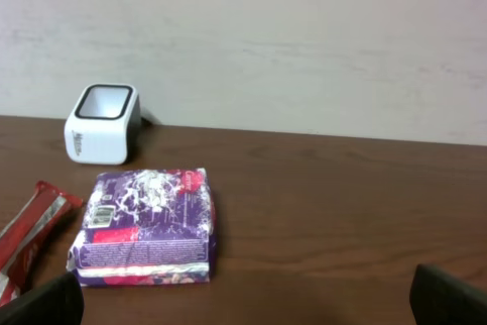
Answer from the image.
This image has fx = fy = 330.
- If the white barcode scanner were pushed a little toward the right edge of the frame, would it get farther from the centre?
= no
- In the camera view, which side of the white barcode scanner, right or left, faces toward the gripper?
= right
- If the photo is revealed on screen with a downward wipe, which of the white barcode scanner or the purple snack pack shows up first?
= the white barcode scanner
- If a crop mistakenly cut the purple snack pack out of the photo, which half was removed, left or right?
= left
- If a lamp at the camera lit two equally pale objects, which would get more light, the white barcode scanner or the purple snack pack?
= the purple snack pack
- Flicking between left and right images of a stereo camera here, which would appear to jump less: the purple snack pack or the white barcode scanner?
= the white barcode scanner
